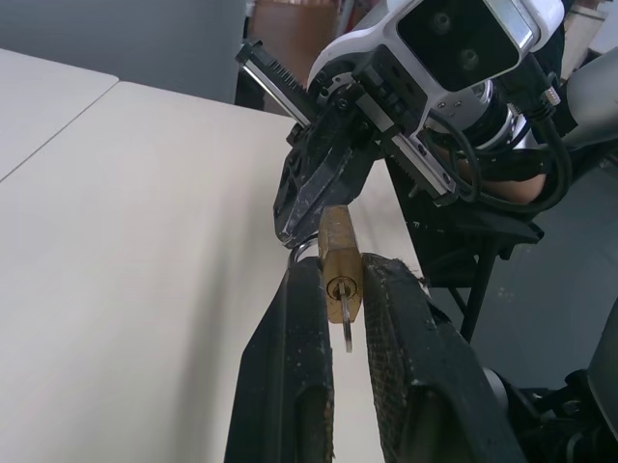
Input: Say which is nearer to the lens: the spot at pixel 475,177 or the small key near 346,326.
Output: When the spot at pixel 475,177 and the small key near 346,326 are compared by distance to the camera, the closer is the small key near 346,326.
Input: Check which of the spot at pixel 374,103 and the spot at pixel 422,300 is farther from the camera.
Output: Comparing the spot at pixel 422,300 and the spot at pixel 374,103, the more distant object is the spot at pixel 374,103.
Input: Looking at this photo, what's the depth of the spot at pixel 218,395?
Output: Relative to the camera, the spot at pixel 218,395 sits at a depth of 0.225 m.
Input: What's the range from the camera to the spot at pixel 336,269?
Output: The camera sees the spot at pixel 336,269 at a depth of 0.098 m.
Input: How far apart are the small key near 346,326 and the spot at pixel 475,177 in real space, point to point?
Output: The distance of the small key near 346,326 from the spot at pixel 475,177 is about 0.162 m.
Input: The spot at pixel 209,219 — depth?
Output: The distance between the lens and the spot at pixel 209,219 is 0.347 m.
